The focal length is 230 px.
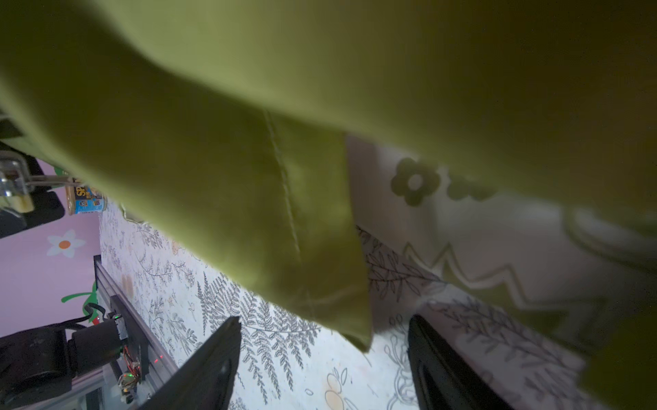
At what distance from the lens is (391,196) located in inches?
3.83

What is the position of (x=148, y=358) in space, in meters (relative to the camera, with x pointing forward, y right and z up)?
(0.346, -0.264, -0.223)

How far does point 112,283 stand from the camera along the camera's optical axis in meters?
0.49

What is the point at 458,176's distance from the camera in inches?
3.22

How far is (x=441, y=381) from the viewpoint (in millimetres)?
69

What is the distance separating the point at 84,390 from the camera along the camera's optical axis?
346mm

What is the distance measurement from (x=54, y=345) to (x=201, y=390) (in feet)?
1.51

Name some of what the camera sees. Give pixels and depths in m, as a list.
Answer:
- small tin can (85, 201): 0.447 m

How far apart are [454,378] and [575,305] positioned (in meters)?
0.04

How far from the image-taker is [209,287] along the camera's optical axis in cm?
21.2

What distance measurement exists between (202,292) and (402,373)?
19.4cm

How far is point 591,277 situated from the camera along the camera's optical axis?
0.06 metres

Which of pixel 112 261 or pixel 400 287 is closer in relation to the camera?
pixel 400 287

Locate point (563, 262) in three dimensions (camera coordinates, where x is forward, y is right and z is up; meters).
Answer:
(0.067, 0.070, -0.017)

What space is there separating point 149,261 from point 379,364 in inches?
13.50

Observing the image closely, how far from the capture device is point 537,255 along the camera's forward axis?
70 mm

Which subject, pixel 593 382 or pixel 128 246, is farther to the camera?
pixel 128 246

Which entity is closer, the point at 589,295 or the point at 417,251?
the point at 589,295
